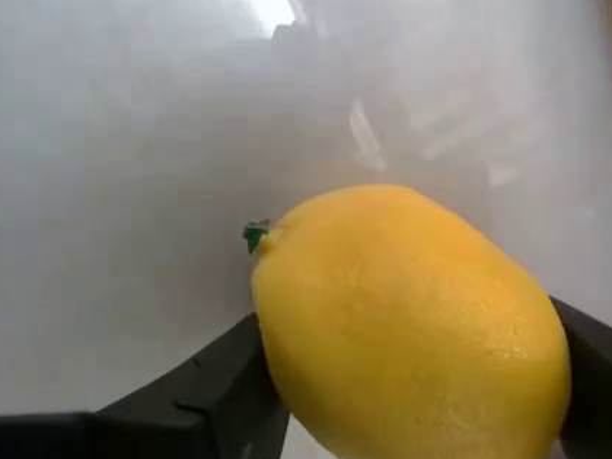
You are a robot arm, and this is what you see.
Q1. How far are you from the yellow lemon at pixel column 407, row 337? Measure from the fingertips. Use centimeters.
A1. 3.6

